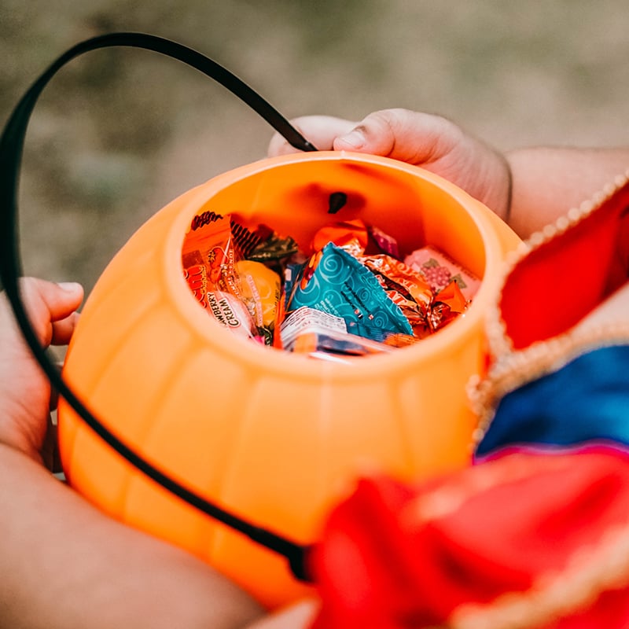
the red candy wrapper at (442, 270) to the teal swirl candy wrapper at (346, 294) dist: 5 centimetres
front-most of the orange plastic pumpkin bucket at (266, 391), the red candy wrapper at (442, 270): The orange plastic pumpkin bucket
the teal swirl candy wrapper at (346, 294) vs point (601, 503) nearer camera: Point (601, 503)
